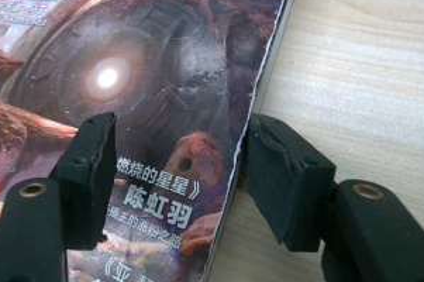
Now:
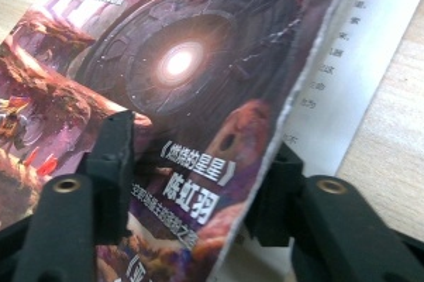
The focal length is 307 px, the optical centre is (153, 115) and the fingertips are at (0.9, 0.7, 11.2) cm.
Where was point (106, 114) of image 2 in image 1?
[43, 131]
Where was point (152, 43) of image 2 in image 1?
[78, 58]
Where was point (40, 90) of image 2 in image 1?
out of view
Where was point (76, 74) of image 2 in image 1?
[8, 96]
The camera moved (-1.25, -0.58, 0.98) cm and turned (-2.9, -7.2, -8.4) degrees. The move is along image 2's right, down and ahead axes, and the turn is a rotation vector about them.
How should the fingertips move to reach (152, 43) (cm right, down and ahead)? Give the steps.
Same point in image 1: (78, 58)
Lens distortion: small
With the camera's turn undone = (78, 58) rotated by (2.9, 7.2, 8.4) degrees = (127, 36)
Disparity in x = 127 - 152 = -25 px
Pixels from centre = 127 - 153 = -26 px
Depth = (focal length * move right - pixels from centre * move ahead) / disparity = (307 * (-1.25) - (-26) * 0.98) / (-25) = (-383.75 - (-25.48)) / (-25) = -358.27 / (-25) = 14.3 cm
Right of the camera = (x - centre x) * depth / focal length = (152 - 153) * 14.3 / 307 = 0.0 cm
Down from the camera = (y - centre y) * depth / focal length = (43 - 115) * 14.3 / 307 = -3.4 cm
From the fingertips = (right, down, depth) - fingertips = (0.0, -3.4, 14.3) - (0.9, 0.7, 11.2) = (-0.9, -4.1, 3.1) cm
Between the fingers? no
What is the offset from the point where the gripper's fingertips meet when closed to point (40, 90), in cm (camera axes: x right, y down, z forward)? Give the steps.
Same point in image 1: out of view, so can't triangulate
Estimated depth: about 15.5 cm
Right of the camera = (x - centre x) * depth / focal length = (40 - 153) * 15.5 / 307 = -5.7 cm
Down from the camera = (y - centre y) * depth / focal length = (90 - 115) * 15.5 / 307 = -1.3 cm
From the fingertips = (right, down, depth) - fingertips = (-5.7, -1.3, 15.5) - (0.9, 0.7, 11.2) = (-6.6, -2.0, 4.3) cm
Between the fingers? no
